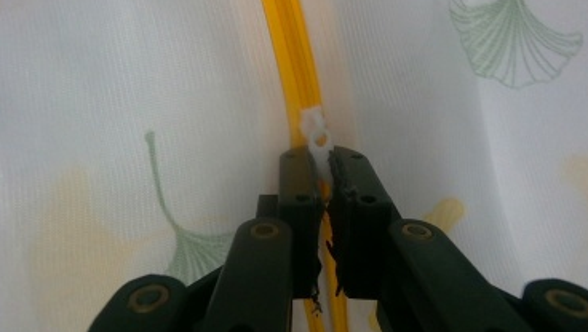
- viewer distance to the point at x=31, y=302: 11 cm
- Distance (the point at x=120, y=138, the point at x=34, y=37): 4 cm
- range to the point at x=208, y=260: 12 cm
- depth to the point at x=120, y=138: 11 cm
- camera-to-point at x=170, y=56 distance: 11 cm
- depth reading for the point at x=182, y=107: 12 cm
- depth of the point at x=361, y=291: 8 cm
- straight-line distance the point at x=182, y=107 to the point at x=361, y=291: 8 cm
